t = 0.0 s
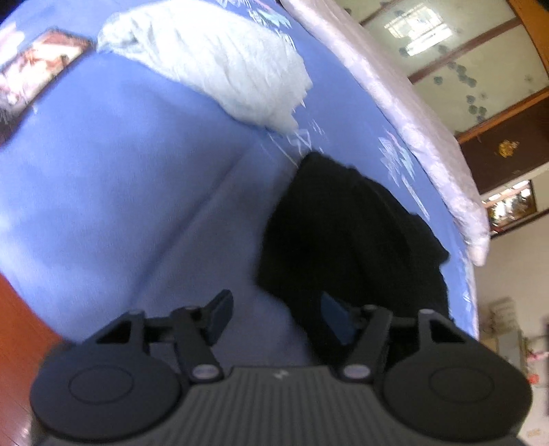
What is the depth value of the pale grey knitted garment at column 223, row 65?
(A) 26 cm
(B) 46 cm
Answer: A
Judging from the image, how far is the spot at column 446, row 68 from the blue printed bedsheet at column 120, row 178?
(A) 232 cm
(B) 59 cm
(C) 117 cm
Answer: A
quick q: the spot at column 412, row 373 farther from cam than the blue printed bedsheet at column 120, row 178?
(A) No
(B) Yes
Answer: A
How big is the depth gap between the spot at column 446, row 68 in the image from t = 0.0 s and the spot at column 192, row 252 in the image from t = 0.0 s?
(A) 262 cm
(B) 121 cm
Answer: B
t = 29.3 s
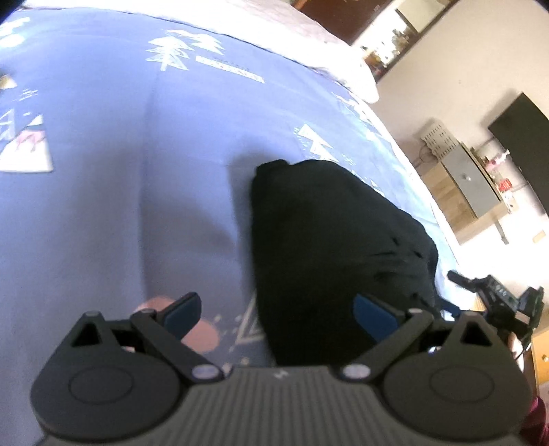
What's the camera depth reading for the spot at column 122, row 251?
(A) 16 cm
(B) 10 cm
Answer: A
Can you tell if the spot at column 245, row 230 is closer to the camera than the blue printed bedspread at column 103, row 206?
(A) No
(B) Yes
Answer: A
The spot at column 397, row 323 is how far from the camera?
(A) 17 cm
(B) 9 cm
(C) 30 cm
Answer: B
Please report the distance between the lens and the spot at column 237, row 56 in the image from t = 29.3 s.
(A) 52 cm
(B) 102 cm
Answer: A
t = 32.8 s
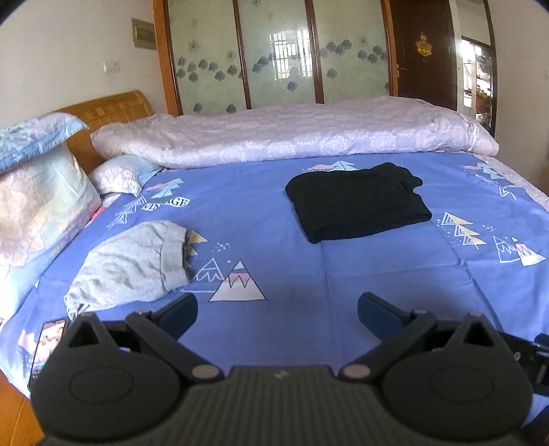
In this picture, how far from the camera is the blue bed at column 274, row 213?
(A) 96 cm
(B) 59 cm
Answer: B
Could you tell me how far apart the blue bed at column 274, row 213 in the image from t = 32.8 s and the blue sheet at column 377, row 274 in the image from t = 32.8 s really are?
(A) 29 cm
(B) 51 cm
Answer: A
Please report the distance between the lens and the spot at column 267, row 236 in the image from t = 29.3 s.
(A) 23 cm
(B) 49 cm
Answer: A
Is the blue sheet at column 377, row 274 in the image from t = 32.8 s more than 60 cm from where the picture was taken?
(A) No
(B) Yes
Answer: A
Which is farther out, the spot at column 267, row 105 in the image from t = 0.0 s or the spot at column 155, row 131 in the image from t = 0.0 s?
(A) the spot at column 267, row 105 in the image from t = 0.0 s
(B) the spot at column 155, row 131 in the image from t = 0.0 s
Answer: A
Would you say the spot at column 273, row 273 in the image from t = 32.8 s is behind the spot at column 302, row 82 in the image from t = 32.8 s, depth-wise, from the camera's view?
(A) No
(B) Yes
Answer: A
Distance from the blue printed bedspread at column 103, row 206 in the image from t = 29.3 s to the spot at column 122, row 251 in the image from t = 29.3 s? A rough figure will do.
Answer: 5 cm
